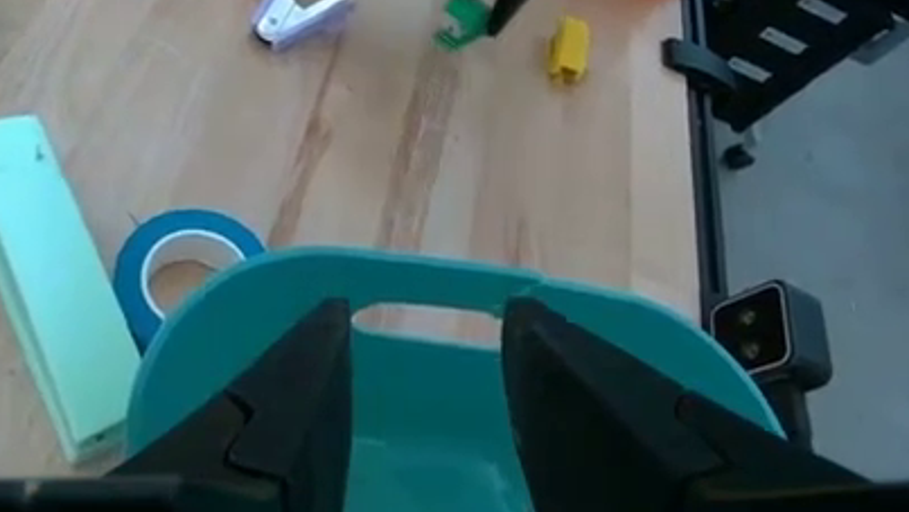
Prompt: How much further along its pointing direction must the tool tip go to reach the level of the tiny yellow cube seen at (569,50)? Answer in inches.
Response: About 13.6 in.

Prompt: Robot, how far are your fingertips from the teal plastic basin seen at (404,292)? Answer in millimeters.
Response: roughly 94 mm

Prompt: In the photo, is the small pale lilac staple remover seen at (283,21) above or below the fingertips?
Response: In the photo, the small pale lilac staple remover seen at (283,21) is above the fingertips.

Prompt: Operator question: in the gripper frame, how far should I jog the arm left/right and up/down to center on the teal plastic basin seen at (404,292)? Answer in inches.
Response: You'd move 0.1 in right and 1.6 in down.

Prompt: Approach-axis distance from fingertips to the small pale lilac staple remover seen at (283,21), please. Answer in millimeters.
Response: Around 288 mm forward.

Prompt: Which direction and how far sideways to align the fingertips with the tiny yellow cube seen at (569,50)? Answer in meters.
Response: 0.117 m right, approximately.

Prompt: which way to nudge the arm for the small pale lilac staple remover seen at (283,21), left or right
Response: Left, no doubt.

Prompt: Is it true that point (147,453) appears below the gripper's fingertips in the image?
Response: Yes.

